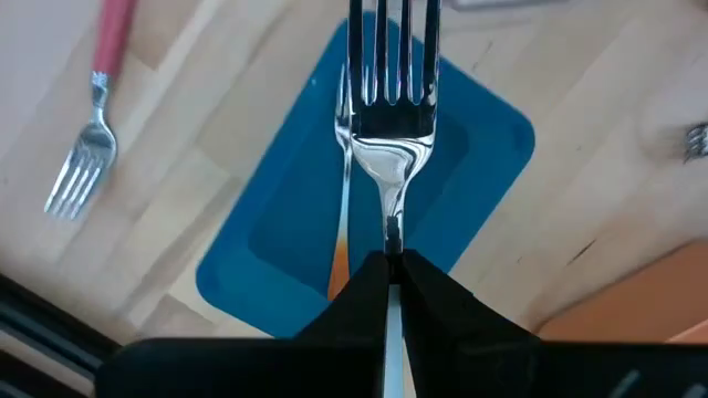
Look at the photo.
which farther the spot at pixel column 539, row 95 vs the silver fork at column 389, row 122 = the spot at pixel column 539, row 95
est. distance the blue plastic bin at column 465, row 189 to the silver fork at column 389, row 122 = 7.0 in
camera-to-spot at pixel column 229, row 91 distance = 9.7 in
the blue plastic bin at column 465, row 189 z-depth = 10.7 in
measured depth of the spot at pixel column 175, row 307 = 10.8 in
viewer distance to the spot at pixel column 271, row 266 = 10.7 in
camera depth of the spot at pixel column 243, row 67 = 9.6 in
